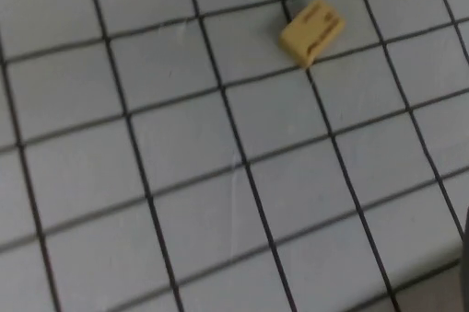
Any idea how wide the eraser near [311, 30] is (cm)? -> 2.5 centimeters.
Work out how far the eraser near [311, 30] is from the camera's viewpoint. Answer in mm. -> 316 millimeters.
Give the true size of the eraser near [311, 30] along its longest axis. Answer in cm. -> 3.8 centimeters.
